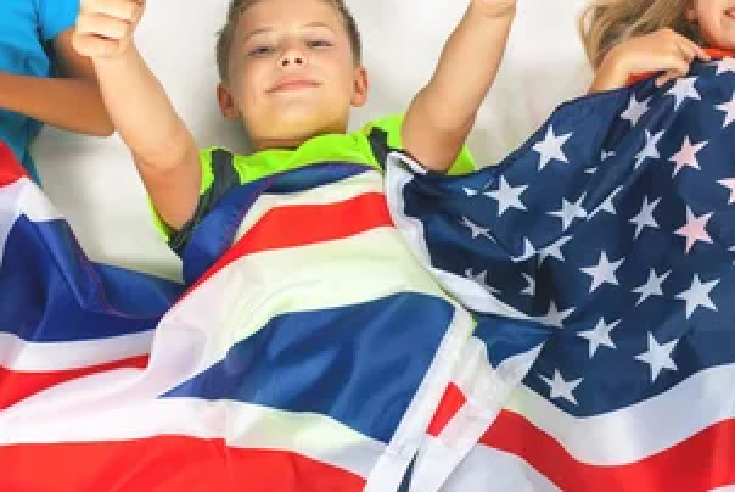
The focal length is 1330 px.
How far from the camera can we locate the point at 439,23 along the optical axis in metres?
1.62

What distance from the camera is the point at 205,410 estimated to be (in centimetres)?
118

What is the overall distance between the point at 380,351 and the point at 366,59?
0.53m

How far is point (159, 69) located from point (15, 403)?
53 centimetres

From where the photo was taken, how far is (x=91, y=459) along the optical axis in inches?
45.5

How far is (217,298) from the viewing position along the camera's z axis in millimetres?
1239

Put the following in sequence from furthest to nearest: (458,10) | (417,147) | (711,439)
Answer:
(458,10), (417,147), (711,439)

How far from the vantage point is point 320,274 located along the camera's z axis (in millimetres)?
1218

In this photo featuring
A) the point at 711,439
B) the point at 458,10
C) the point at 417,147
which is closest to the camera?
the point at 711,439

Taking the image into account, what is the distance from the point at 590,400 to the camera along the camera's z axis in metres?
1.20

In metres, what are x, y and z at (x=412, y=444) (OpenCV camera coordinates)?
(0.04, 0.17, 1.14)

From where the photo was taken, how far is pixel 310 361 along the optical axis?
1.18 m

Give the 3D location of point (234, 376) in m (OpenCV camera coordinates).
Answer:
(-0.12, 0.12, 1.20)

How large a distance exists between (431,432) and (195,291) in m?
0.27

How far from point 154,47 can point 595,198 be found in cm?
59

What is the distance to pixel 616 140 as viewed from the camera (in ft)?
4.41

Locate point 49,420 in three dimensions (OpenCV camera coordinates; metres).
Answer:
(-0.27, 0.15, 1.16)

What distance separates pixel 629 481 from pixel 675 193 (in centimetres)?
30

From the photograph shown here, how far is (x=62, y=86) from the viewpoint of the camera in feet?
4.68

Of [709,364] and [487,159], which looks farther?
[487,159]

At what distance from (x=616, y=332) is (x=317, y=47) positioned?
451mm

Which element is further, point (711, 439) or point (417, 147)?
point (417, 147)
